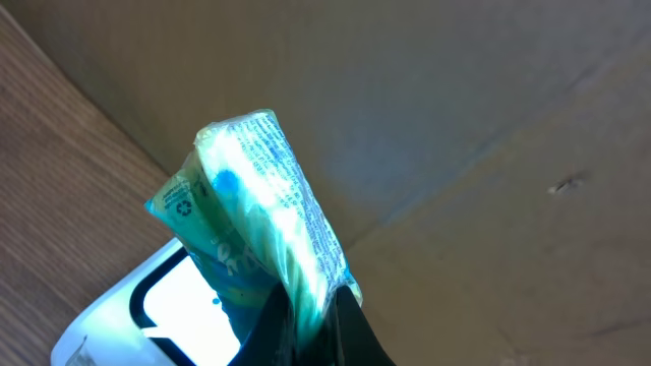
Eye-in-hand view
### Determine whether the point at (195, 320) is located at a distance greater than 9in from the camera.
nope

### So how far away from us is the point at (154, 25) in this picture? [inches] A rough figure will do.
10in

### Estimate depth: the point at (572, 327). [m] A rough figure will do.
0.23m

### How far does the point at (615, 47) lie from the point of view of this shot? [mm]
156mm

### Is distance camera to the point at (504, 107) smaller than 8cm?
nope

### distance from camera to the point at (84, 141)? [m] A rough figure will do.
0.27m

